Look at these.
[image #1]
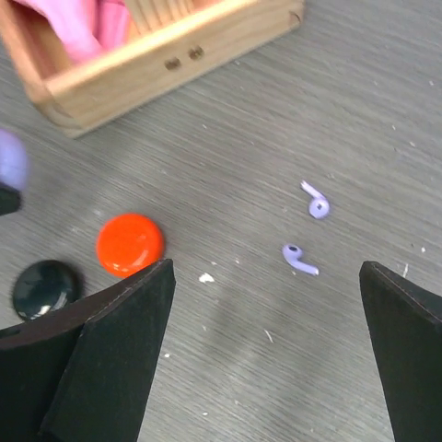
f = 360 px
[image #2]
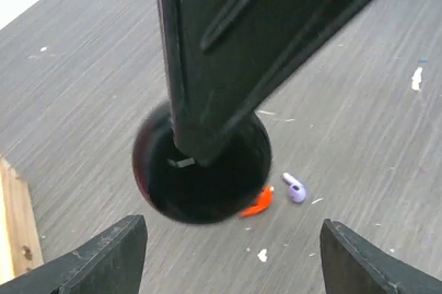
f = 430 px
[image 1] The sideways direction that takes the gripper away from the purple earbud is left.
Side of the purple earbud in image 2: right.
